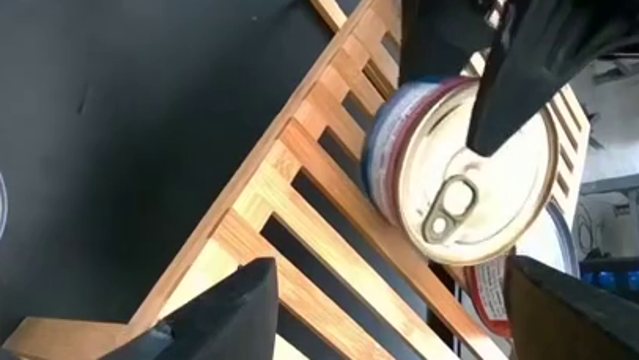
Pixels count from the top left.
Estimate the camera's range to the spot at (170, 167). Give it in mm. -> 369 mm, roughly.
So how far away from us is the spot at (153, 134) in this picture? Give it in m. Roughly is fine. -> Its depth is about 0.37 m.
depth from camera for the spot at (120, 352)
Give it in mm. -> The spot at (120, 352) sits about 67 mm away.
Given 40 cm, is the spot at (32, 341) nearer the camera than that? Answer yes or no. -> Yes
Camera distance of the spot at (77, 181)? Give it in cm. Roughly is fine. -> 32 cm.
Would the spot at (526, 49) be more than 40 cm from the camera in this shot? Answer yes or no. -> No
